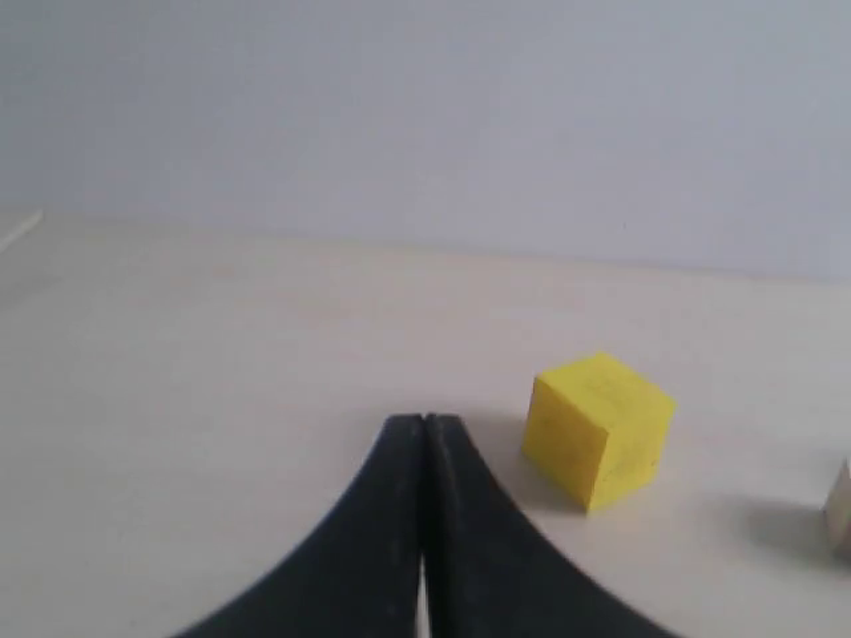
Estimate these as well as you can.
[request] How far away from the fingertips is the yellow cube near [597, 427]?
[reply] Roughly 10.6 in.
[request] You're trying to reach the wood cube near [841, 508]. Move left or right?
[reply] Right.
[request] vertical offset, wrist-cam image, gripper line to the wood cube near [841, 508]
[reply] Down: 7.0 in.
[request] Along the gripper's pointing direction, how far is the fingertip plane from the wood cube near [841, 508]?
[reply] Roughly 8.3 in.
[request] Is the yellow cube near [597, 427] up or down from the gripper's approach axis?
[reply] Down.
